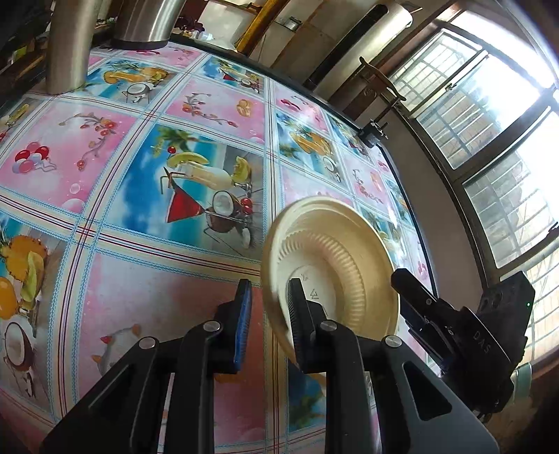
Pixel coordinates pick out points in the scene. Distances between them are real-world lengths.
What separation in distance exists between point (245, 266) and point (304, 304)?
3.07 inches

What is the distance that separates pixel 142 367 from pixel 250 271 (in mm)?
117

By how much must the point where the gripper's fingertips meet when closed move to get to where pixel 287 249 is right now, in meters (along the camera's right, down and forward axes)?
(0.015, -0.019, 0.031)

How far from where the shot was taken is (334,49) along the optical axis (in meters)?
1.338

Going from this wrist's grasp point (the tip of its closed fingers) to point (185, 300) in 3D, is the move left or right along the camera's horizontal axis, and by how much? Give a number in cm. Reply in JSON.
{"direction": "left", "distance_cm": 5.4}

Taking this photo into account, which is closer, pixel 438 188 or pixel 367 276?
pixel 367 276

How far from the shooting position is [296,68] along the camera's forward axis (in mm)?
1765

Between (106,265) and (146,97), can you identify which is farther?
(146,97)

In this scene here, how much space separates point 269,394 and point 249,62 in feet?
1.908

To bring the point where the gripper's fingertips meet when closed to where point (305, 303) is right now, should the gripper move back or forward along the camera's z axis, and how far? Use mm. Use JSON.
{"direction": "back", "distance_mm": 36}

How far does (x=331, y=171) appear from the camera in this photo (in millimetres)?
312

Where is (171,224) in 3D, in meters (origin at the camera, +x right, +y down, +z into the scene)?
(-0.072, -0.003, 0.148)

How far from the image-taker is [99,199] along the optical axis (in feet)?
0.404

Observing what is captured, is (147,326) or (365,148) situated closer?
(147,326)

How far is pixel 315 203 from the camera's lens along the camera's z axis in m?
0.149

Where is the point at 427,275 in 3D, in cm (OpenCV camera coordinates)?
(34.3, 10.1, 36.2)

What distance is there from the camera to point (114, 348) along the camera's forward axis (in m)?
0.089

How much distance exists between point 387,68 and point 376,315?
2.288 meters

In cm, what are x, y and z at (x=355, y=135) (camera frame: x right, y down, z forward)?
(23.4, -25.0, 50.5)

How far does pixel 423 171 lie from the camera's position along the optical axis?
1.045 meters

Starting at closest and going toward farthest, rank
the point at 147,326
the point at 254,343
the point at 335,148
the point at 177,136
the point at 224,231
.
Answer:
the point at 147,326 < the point at 254,343 < the point at 224,231 < the point at 177,136 < the point at 335,148

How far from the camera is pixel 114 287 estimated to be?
10.7 centimetres

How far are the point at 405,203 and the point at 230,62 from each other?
521mm

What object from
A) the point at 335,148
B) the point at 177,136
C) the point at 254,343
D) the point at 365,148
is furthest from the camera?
the point at 365,148

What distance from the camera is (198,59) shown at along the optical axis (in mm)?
300

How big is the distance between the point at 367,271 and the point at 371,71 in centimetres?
173.9

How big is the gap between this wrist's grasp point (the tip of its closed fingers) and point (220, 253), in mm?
48
